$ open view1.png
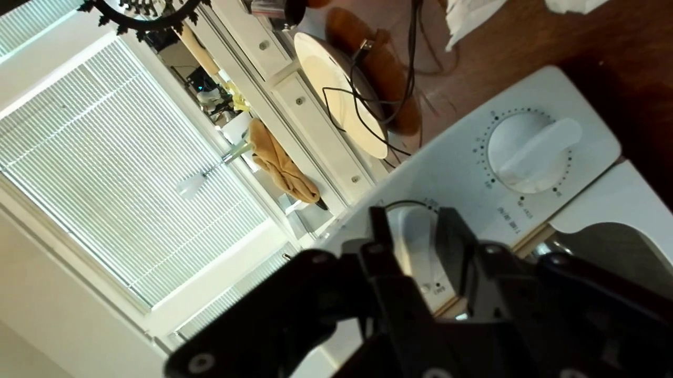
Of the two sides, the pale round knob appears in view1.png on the right.
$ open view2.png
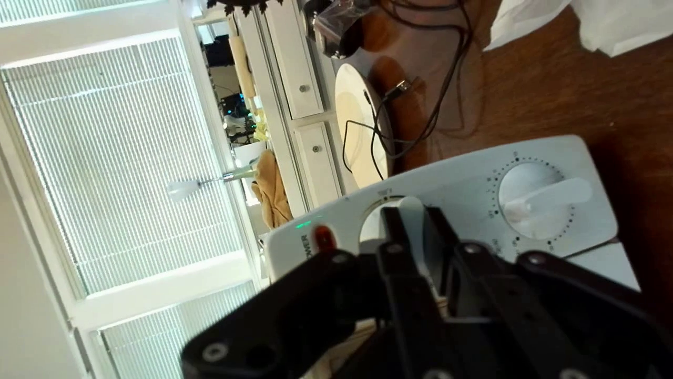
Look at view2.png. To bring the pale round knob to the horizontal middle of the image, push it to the left.
